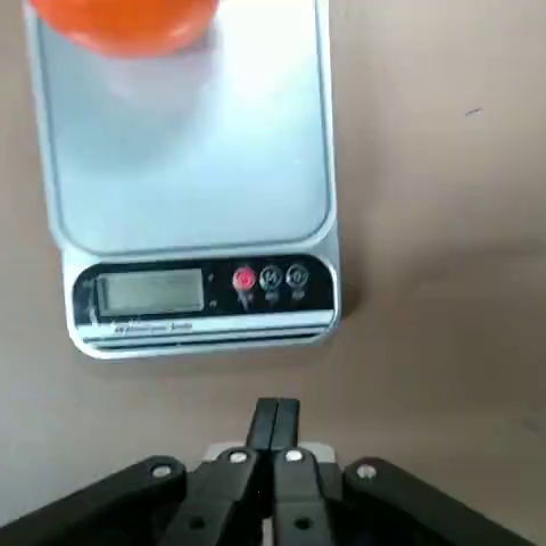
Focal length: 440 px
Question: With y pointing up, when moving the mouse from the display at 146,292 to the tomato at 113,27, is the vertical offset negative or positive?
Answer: Positive.

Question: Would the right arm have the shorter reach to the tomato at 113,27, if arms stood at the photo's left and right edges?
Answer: No.

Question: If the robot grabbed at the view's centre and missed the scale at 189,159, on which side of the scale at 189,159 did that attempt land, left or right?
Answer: Right.

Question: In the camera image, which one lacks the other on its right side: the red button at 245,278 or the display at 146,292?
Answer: The red button.

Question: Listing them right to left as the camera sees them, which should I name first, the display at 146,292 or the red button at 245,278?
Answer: The red button.

